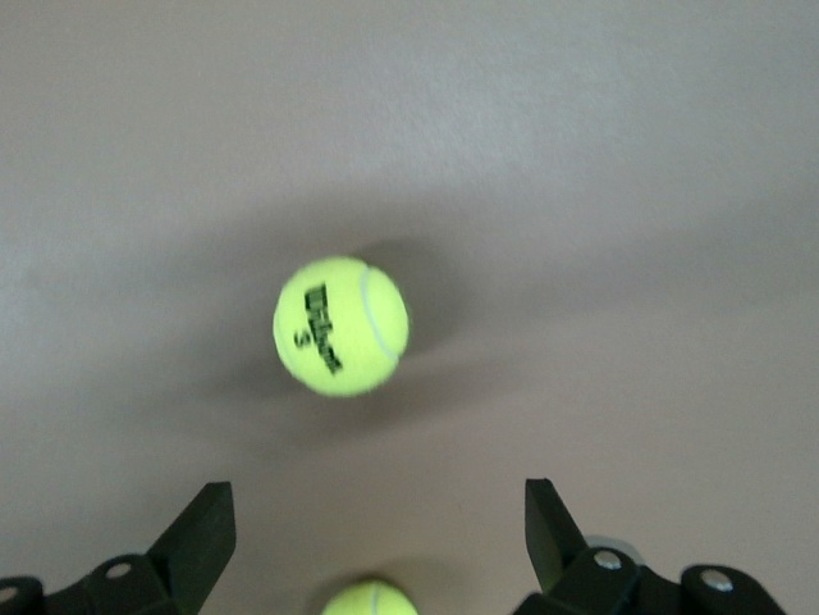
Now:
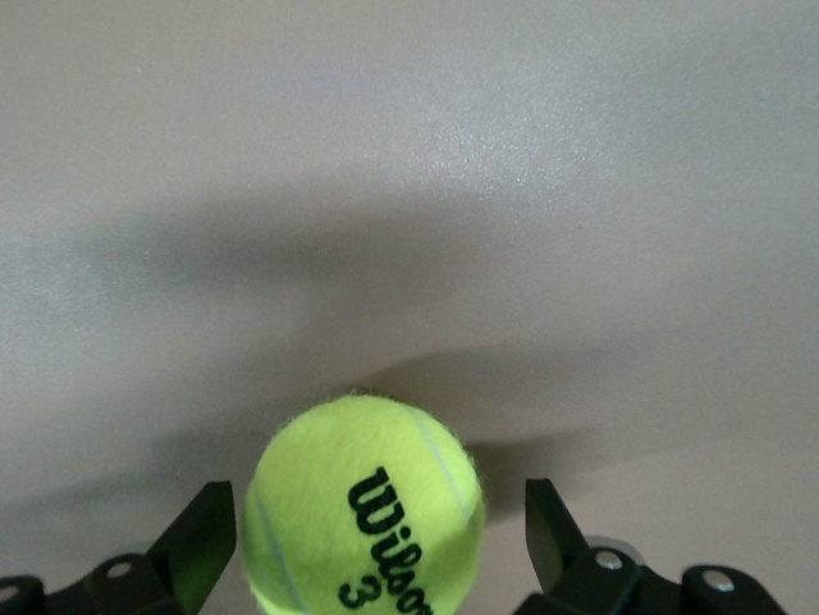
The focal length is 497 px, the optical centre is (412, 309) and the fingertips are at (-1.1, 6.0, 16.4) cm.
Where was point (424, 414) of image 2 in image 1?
[375, 263]
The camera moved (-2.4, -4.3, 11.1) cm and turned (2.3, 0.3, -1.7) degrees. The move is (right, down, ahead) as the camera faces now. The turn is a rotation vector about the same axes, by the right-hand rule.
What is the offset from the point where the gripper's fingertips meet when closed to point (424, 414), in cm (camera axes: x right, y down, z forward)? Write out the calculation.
Same point in image 1: (375, 263)
Lens distortion: small
Corrected for the turn = (375, 263) rotated by (-2.3, -0.3, 1.7) degrees = (374, 282)
Disparity in y = 282 - 414 = -132 px
Pixels from centre = 282 - 309 = -27 px
Depth = (focal length * move down - pixels from centre * move ahead) / disparity = (497 * (-4.3) - (-27) * 11.1) / (-132) = (-2137.1 - (-299.7)) / (-132) = -1837.4 / (-132) = 13.9 cm
Right of the camera = (x - centre x) * depth / focal length = (424 - 412) * 13.9 / 497 = 0.3 cm
Down from the camera = (y - centre y) * depth / focal length = (414 - 309) * 13.9 / 497 = 2.9 cm
Offset = (right, down, depth) - fingertips = (0.3, 2.9, 13.9) - (-1.1, 6.0, 16.4) = (1.4, -3.1, -2.5) cm
Is that point where the fingertips would close? no
